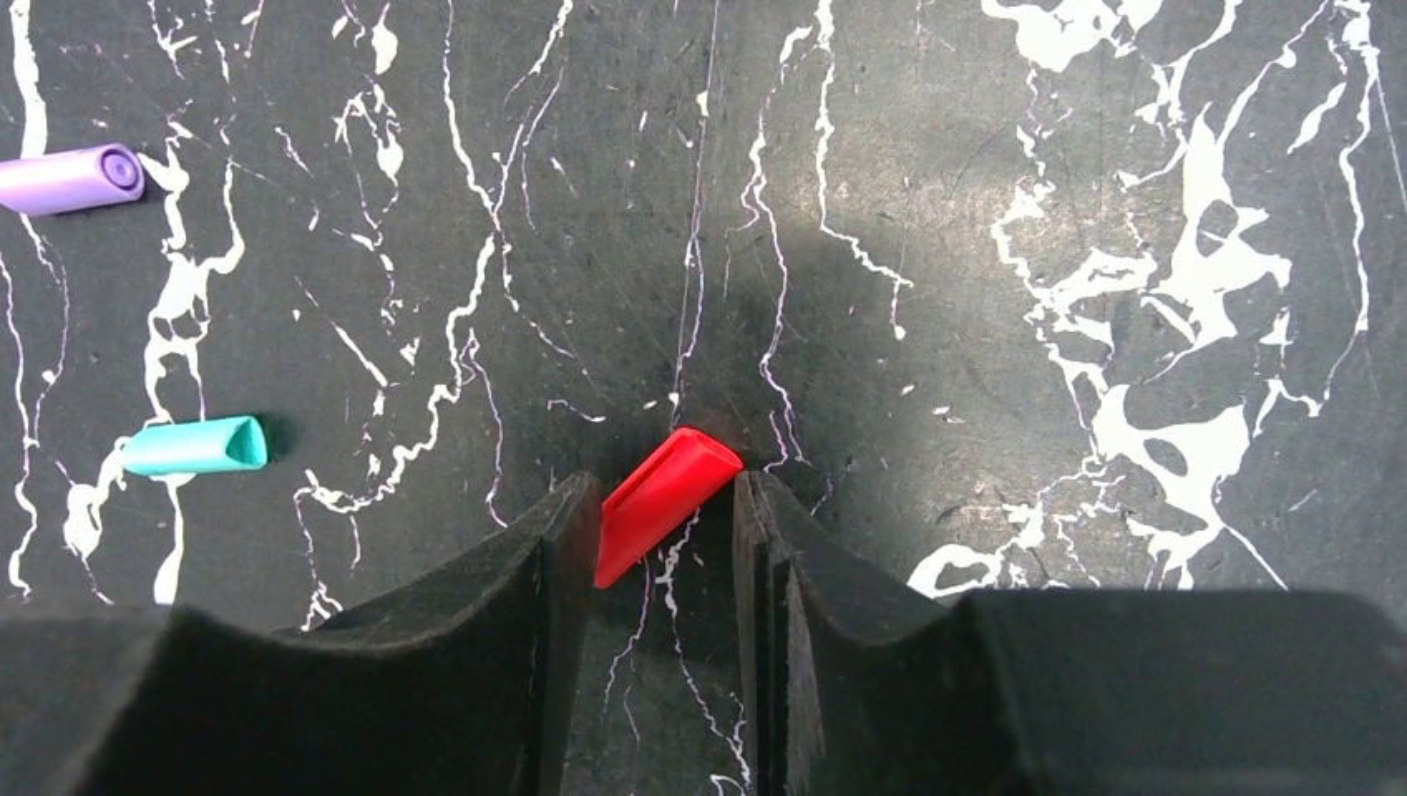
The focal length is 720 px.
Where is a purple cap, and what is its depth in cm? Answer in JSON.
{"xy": [85, 178], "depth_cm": 15.8}
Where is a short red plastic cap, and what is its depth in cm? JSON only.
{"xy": [691, 465], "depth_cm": 14.5}
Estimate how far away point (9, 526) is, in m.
0.191
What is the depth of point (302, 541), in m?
0.175
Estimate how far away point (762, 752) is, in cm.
11.6
